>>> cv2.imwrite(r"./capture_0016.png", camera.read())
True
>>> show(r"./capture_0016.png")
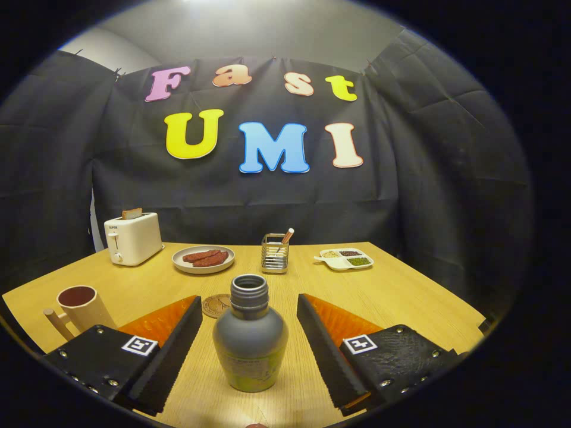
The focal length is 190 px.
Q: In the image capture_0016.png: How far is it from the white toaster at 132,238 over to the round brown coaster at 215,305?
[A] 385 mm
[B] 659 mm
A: A
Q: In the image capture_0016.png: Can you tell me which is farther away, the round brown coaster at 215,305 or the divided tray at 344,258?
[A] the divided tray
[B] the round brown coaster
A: A
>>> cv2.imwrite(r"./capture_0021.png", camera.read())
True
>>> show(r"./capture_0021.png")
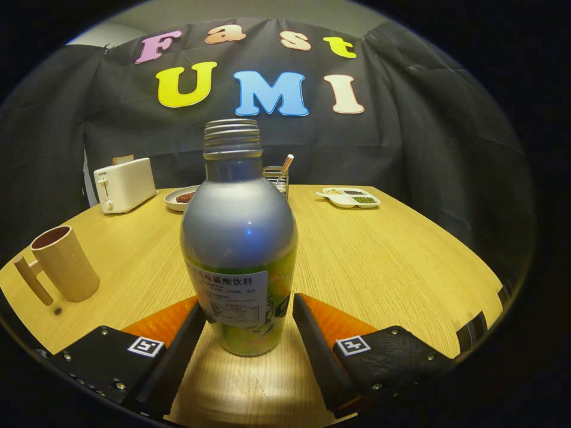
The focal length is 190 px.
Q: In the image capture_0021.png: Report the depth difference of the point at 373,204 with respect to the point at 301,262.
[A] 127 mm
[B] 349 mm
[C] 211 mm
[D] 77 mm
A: C
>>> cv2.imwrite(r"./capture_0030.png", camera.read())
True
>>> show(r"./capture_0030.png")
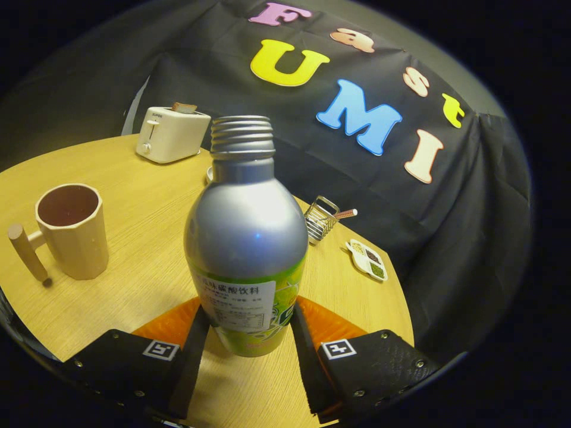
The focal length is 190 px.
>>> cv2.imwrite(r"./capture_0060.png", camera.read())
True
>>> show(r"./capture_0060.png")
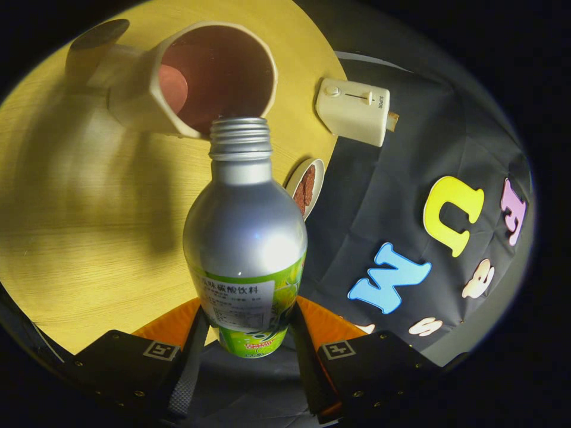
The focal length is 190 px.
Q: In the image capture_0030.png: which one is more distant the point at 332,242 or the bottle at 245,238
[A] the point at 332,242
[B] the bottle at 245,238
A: A
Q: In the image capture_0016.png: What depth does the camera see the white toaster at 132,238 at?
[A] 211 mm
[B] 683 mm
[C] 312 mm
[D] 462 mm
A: D
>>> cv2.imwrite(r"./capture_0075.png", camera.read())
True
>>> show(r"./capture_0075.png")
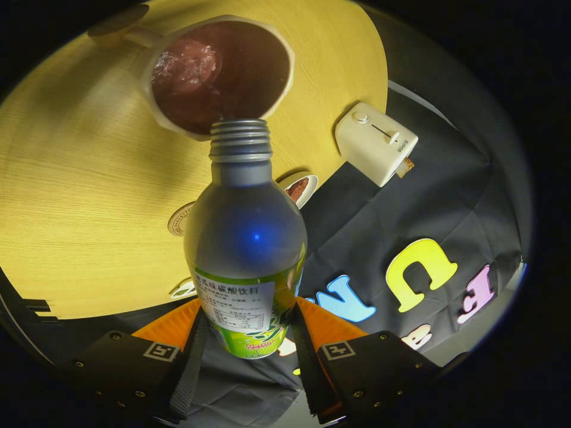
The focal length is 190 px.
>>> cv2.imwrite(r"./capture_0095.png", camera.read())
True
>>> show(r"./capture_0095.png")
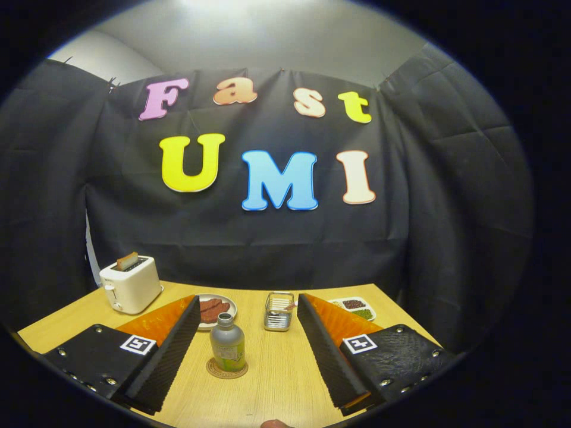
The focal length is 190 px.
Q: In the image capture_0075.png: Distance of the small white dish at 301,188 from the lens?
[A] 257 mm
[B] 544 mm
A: B
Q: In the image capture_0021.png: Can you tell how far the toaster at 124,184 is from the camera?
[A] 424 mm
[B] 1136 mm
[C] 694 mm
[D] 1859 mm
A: A
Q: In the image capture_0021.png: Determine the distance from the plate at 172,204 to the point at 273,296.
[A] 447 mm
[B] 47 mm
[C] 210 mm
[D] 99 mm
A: A
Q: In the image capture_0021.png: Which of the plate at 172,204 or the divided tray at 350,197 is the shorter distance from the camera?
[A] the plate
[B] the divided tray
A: A
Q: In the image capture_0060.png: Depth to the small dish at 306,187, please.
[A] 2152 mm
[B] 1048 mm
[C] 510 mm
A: C
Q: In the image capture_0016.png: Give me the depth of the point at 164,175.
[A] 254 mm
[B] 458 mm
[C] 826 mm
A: C
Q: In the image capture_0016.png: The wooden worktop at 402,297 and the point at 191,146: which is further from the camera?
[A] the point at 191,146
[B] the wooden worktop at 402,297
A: A
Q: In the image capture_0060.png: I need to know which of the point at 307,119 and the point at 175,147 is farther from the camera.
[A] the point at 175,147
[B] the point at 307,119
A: B
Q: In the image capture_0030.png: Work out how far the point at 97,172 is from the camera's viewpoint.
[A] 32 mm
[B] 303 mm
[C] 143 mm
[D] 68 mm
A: B
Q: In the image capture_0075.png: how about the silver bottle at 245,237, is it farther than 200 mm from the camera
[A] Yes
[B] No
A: B
